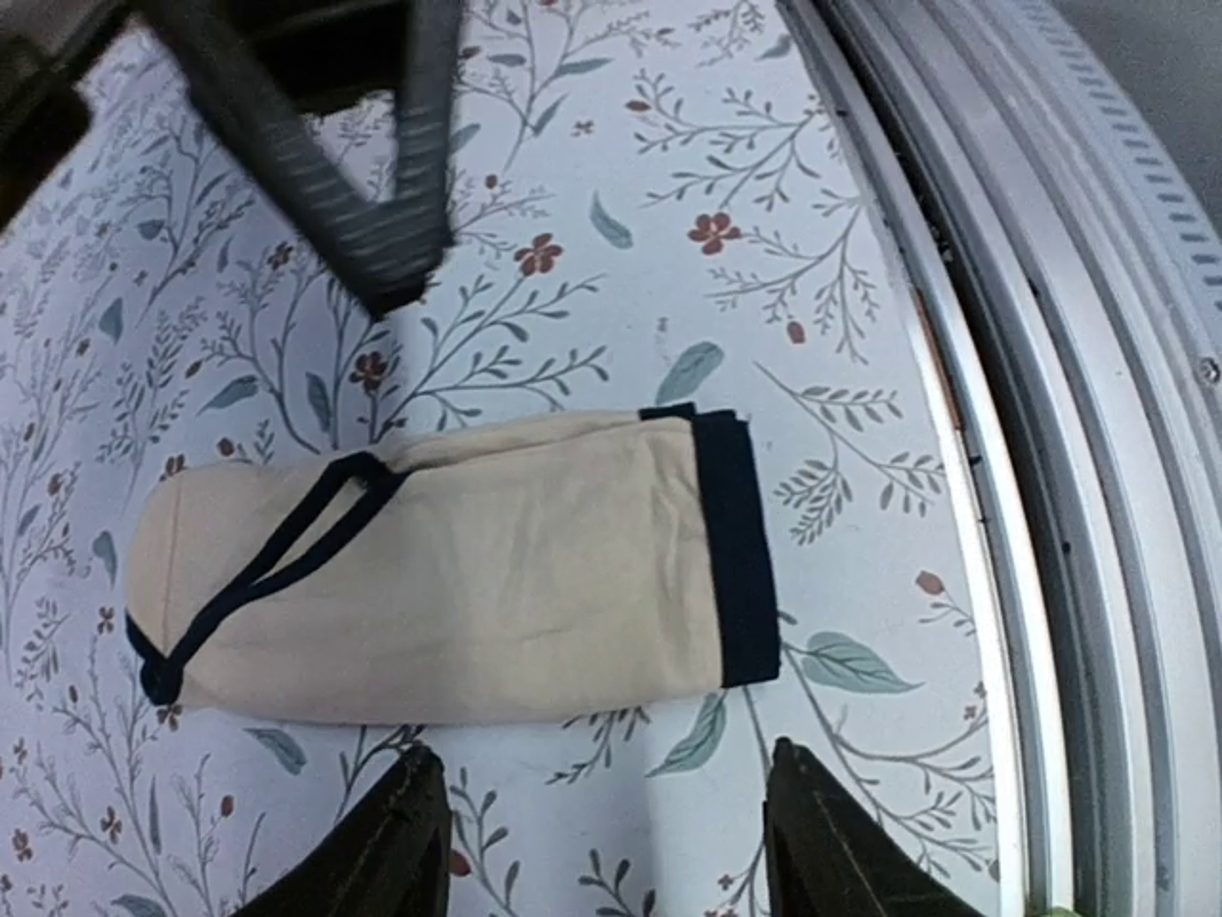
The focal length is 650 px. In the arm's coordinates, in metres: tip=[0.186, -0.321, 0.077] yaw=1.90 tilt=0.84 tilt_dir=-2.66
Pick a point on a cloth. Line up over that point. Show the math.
Cloth: pixel (554, 568)
Spot straight below the gripper: (654, 746)
Offset right in the picture: about -0.023 m
Offset up in the picture: about 0.047 m
Picture right, in the arm's axes = (cos(yaw), sin(yaw)) = (cos(1.90), sin(1.90)) = (-0.323, 0.946)
Picture up, in the arm's axes = (-sin(yaw), cos(yaw)) = (-0.946, -0.323)
Move = offset right * picture right + offset up * picture up = -0.023 * (-0.323, 0.946) + 0.047 * (-0.946, -0.323) = (-0.037, -0.037) m
Goal = tip + move = (0.186, -0.321) + (-0.037, -0.037) = (0.149, -0.358) m
Length of the move = sqrt((-0.037)^2 + (-0.037)^2) = 0.052 m
Lined up before moving (within 0.02 m)? 0.052 >= 0.02, so no
